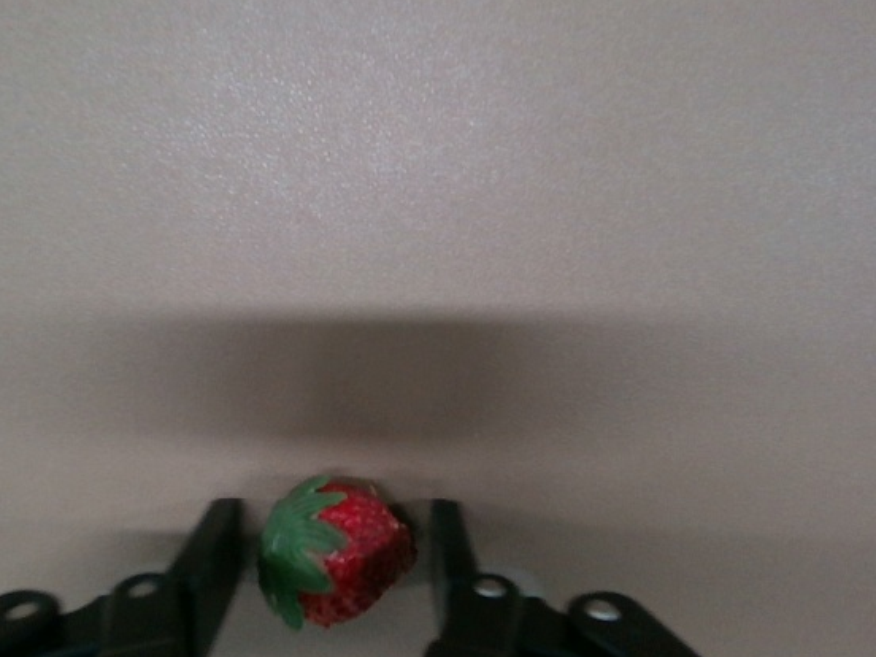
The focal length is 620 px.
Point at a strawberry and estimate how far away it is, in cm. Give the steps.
Position in the image: (334, 548)
Edges: (271, 607), (380, 498)
Size in the image = sqrt((380 - 271)^2 + (607 - 498)^2) = 154 px
Real size: about 3.3 cm
Distance from the camera = focal length * real size / size in the image = 620 * 3.3 / 154 = 13.3 cm
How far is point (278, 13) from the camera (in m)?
0.14
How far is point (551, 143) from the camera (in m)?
0.14
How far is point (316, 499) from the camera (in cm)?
13.3
